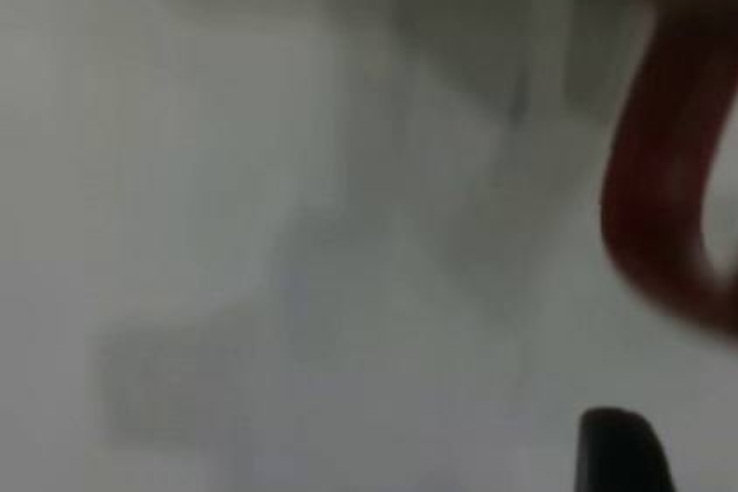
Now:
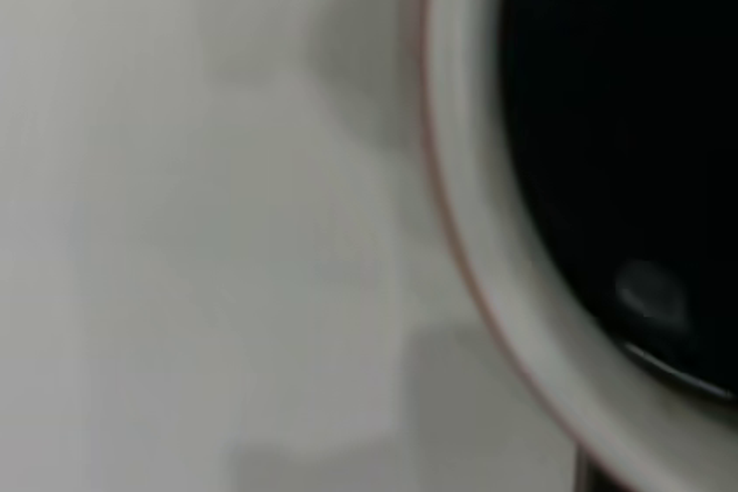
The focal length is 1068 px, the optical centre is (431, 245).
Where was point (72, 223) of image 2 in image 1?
out of view
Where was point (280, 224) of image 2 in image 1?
out of view
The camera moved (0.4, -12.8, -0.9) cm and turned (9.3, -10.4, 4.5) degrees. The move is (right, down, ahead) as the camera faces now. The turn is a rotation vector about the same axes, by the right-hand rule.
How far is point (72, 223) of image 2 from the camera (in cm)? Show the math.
In image 1: out of view, so can't triangulate
Depth: about 18.4 cm
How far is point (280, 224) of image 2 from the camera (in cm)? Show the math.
In image 1: out of view, so can't triangulate
Depth: about 17.8 cm
